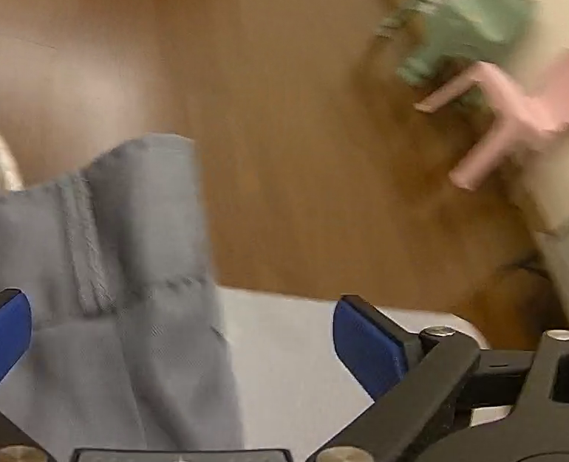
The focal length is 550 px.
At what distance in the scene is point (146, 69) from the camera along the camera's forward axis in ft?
3.798

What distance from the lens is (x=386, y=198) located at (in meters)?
1.380

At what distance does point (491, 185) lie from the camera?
1.799 m

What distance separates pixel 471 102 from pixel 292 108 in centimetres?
87.6

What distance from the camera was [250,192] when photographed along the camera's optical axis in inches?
43.68

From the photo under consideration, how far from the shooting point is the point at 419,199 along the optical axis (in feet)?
4.831

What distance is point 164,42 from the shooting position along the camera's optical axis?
1250 mm

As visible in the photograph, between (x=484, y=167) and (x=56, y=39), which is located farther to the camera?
(x=484, y=167)

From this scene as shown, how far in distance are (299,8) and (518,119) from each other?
2.643 feet

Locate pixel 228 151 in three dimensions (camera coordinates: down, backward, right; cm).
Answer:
(-16.5, -114.5, -11.5)

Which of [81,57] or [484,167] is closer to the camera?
[81,57]

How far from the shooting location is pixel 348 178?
133.0cm

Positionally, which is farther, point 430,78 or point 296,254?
point 430,78

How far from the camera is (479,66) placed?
5.367ft

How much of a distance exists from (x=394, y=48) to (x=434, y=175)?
666 millimetres

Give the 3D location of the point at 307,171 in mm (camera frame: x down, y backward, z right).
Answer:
(-134, -1258, 52)

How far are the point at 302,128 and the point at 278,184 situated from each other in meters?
0.237
